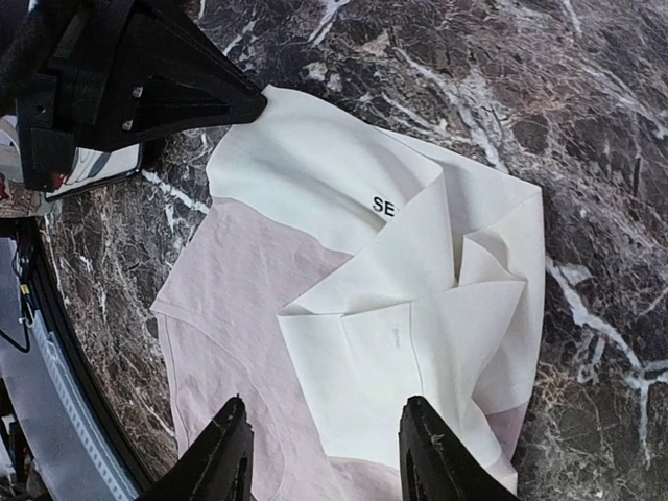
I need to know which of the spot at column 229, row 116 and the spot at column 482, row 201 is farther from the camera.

the spot at column 229, row 116

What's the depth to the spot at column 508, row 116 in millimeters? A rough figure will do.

about 129 mm

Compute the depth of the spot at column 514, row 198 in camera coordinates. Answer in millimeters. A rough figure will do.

about 130 mm

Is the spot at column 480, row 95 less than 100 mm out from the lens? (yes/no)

no

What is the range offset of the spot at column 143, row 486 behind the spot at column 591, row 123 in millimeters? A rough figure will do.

about 152 mm

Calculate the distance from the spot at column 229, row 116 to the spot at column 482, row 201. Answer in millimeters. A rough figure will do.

about 121 mm

